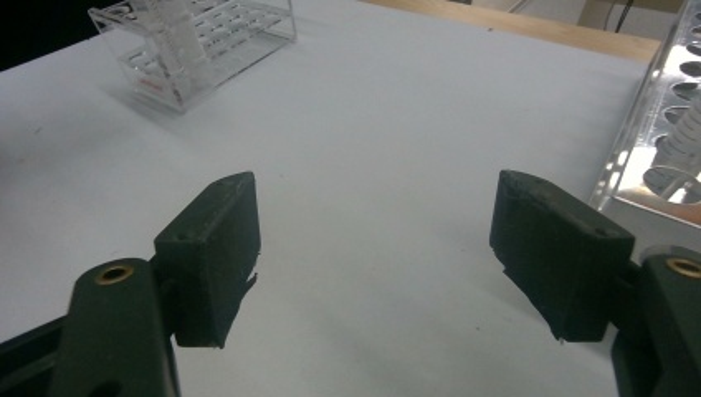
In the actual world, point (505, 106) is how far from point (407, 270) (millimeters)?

174

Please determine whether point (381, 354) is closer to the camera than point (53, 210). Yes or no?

yes

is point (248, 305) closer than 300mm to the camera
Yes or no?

yes

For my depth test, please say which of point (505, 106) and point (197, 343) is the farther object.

point (505, 106)

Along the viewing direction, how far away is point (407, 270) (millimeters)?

197

